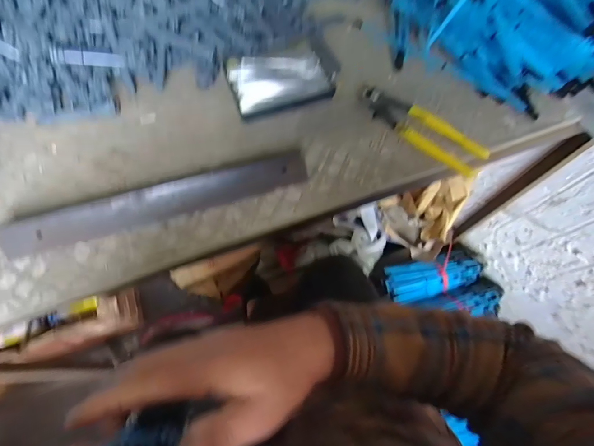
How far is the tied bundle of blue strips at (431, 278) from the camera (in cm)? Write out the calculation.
Edges: (386, 287), (482, 270)
Physical size across the line of sight: about 27.9 cm
Size in the image = sqrt((482 - 386)^2 + (287 - 270)^2) = 97 px
Focal length: about 330 px
Distance = focal length * physical size / size in the image = 330 * 27.9 / 97 = 94.9 cm
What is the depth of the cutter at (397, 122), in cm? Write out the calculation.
Edges: (366, 86), (483, 160)
Physical size across the line of sight: about 17.1 cm
Size in the image = sqrt((483 - 366)^2 + (160 - 86)^2) = 138 px
Distance = focal length * physical size / size in the image = 330 * 17.1 / 138 = 40.9 cm
